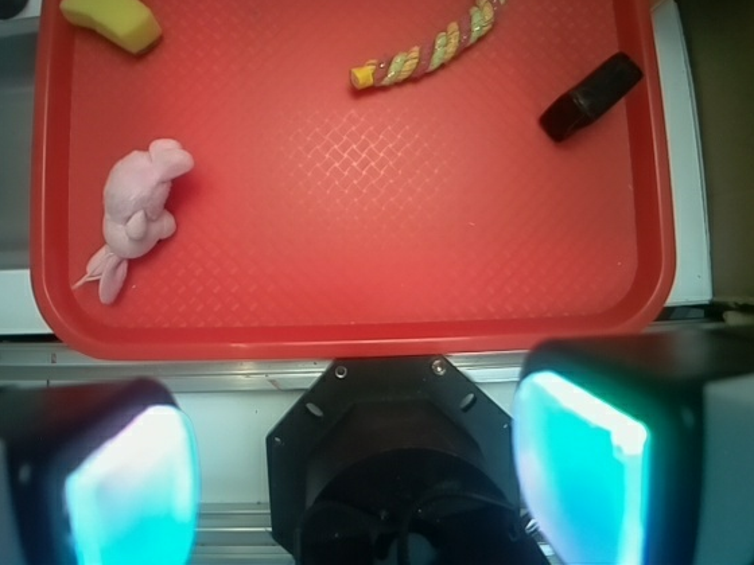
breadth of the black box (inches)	0.9
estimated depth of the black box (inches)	10.0
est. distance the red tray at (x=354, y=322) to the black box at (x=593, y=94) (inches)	7.7
